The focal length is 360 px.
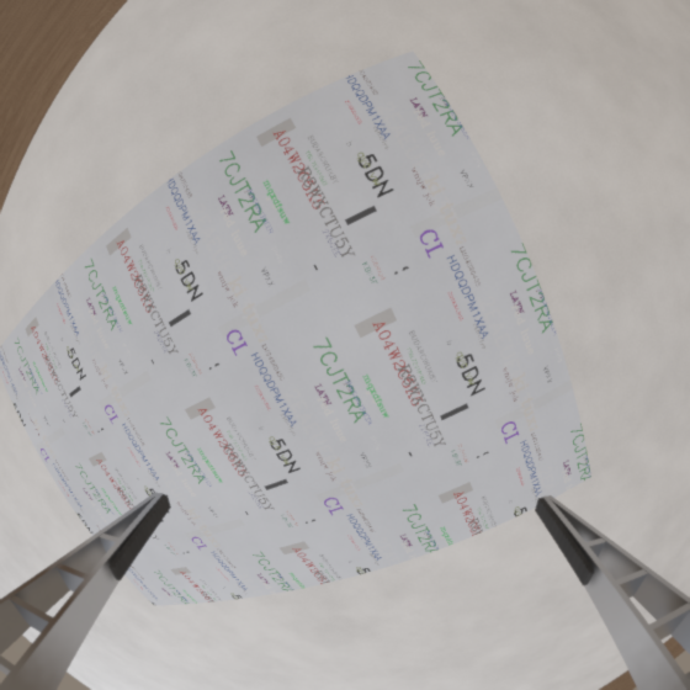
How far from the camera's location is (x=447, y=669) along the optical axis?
0.182 metres

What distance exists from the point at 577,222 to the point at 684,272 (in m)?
0.072

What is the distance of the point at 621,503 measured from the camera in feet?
0.470

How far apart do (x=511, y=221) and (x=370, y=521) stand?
5.65 inches

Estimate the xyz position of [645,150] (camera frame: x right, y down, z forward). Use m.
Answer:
(0.139, -0.090, 0.107)

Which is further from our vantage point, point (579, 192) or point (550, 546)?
point (550, 546)

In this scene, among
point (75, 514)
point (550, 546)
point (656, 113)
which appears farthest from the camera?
point (75, 514)

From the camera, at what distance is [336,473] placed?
149 millimetres

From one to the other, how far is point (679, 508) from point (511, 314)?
191mm

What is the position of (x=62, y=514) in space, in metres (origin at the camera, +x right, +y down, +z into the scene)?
(-0.201, 0.121, 0.179)

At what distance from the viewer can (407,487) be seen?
0.148 m

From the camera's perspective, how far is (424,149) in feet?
0.391

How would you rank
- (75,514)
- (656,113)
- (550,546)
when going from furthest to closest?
(75,514), (550,546), (656,113)

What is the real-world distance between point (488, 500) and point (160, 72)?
253mm

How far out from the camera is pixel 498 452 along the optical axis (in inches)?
5.57

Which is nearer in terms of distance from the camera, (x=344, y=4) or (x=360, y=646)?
(x=344, y=4)

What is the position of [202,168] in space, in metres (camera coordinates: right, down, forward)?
(-0.058, -0.072, 0.127)

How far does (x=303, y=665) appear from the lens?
7.48 inches

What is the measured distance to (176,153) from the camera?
12.6 cm

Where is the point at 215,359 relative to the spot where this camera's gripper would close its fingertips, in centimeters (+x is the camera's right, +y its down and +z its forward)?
(-5.6, -3.9, 5.6)

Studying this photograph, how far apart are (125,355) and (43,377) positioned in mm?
73

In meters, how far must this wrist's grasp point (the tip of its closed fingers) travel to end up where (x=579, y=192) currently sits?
0.146

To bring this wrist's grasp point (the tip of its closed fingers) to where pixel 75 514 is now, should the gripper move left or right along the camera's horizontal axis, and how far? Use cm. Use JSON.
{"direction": "left", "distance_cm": 18.5}

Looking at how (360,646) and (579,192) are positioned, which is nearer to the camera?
(579,192)

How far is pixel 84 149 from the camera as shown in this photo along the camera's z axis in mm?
127

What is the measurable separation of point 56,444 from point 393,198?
0.755 ft

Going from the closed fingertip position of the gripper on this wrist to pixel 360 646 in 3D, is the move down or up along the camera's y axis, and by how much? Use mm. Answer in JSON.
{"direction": "down", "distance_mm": 154}
